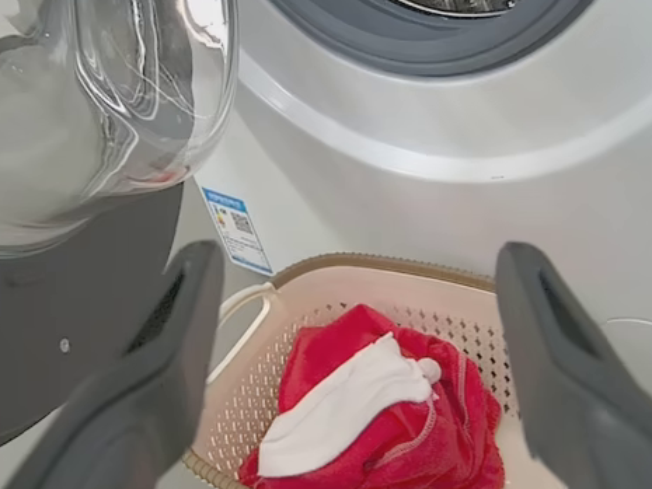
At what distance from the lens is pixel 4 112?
277 millimetres

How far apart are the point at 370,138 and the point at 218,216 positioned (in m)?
0.266

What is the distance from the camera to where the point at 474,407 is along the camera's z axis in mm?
510

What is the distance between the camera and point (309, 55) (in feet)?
1.729

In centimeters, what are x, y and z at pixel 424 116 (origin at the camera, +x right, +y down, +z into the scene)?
(7.1, -9.3, 49.7)

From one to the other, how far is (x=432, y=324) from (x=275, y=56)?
0.251m

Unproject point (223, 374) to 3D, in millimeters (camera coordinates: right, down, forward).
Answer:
(-77, 97, 538)

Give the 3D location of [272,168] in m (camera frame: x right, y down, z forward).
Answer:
(-0.049, -0.069, 0.628)

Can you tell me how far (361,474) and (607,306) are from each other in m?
0.201

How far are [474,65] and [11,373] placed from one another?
316 mm

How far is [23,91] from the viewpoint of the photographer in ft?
0.918

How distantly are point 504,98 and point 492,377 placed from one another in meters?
0.235

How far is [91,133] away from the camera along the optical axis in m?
0.310

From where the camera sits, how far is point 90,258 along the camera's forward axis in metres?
0.370

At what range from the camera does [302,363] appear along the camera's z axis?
554 millimetres

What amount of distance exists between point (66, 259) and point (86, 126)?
0.079m

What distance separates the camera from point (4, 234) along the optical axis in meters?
0.306

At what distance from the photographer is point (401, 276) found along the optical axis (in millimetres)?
565
